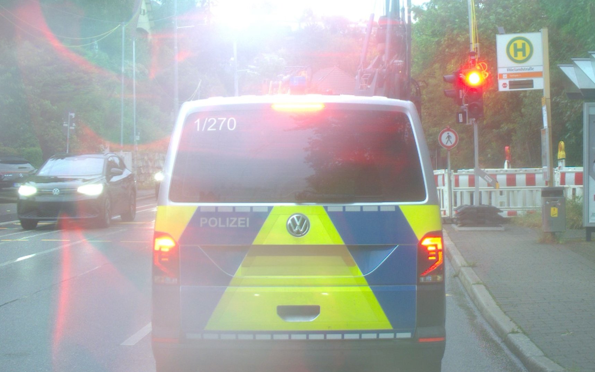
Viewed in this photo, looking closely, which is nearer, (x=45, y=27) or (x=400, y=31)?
(x=45, y=27)

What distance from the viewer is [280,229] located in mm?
7001

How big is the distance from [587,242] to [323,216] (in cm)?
1284

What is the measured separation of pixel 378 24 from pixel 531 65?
38680mm

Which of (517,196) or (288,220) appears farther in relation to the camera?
(517,196)

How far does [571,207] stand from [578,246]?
0.77 metres

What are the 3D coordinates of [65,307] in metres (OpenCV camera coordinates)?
(-2.42, 1.26, 12.45)

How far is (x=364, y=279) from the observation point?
699cm

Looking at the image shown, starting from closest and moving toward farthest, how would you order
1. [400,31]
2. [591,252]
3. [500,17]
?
[591,252]
[500,17]
[400,31]

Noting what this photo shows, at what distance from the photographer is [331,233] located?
6999 mm

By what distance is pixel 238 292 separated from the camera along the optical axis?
700cm

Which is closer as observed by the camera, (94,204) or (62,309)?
(62,309)

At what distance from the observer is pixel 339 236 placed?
22.9 ft

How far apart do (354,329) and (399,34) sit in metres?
50.8

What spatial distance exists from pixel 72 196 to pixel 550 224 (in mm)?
9856

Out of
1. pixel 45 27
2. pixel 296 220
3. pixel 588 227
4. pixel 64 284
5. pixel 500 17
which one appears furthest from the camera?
pixel 45 27

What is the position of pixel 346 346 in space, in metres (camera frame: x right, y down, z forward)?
(0.29, 0.94, 7.01)

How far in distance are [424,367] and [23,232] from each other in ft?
58.1

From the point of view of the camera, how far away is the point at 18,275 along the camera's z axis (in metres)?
15.3

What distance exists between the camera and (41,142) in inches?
1672

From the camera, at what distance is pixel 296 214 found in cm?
699

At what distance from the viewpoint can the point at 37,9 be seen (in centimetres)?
4860

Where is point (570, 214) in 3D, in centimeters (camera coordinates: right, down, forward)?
(430, 45, 1875)
